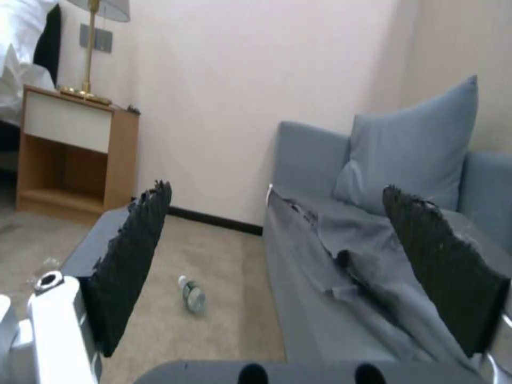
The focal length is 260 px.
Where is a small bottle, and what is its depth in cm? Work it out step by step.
Location: (192, 292)
Opposite edges: (182, 297), (203, 291)
Span in pixels = sqrt((203 - 182)^2 + (297 - 291)^2) = 22 px
True span: about 7.5 cm
Distance from the camera = focal length * true span / span in pixels = 260 * 7.5 / 22 = 88.6 cm
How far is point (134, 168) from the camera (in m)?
1.530
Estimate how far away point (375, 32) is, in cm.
162.9
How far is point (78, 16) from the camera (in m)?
1.483
